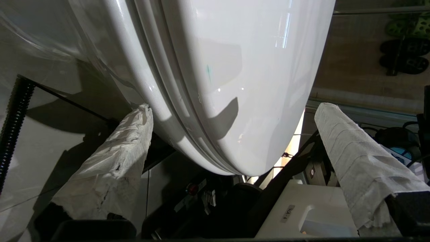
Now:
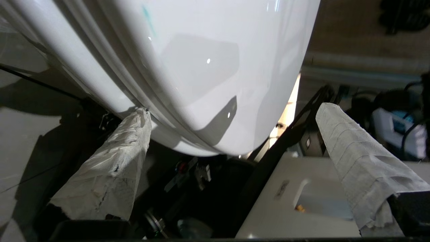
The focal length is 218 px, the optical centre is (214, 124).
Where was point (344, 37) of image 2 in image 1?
[347, 75]
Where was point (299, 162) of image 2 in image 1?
[304, 189]
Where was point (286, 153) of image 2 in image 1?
[291, 180]
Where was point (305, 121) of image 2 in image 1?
[309, 152]
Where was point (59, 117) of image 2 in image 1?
[83, 134]
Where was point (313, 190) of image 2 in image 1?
[317, 216]
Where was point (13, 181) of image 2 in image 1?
[35, 192]
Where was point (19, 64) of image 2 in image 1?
[58, 86]
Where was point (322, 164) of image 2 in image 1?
[326, 192]
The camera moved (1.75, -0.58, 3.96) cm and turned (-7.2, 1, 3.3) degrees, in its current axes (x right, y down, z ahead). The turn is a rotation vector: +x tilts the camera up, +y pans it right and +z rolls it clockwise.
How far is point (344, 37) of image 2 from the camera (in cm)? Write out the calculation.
Match in image 1: (347, 75)
Lens distortion: small
Without the rotation = (347, 75) rotated by (7.2, -1, -3.3) degrees = (343, 38)
Disparity in x = 343 - 344 = -1 px, too small to triangulate
Depth by eye: about 123.4 cm
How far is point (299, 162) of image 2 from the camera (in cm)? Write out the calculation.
Match in image 1: (304, 189)
Lens distortion: small
Without the rotation = (304, 189) rotated by (7.2, -1, -3.3) degrees = (300, 155)
Disparity in y = 155 - 162 = -7 px, too small to triangulate
Depth by eye: about 35.5 cm
